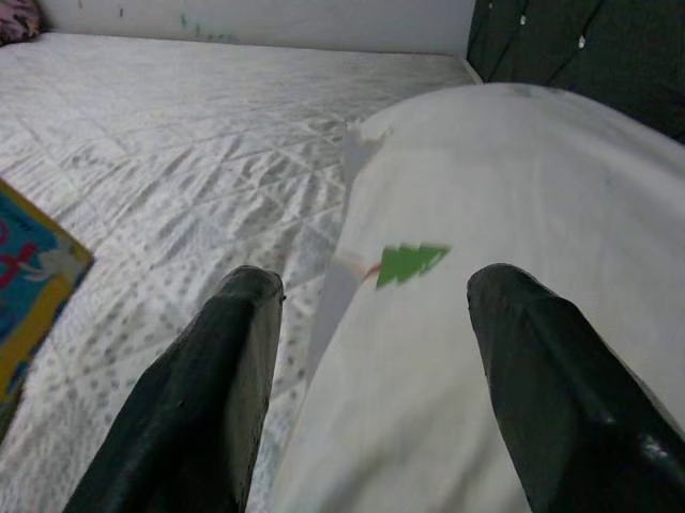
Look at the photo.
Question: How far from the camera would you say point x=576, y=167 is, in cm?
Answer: Approximately 28.6 centimeters

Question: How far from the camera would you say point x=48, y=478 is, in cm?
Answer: Approximately 28.3 centimeters

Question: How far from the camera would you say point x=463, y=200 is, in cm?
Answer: Approximately 28.2 centimeters

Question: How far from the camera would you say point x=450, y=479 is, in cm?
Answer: Approximately 17.2 centimeters

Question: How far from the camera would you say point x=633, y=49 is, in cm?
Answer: Approximately 48.9 centimeters

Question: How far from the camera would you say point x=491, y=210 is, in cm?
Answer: Approximately 26.6 centimeters

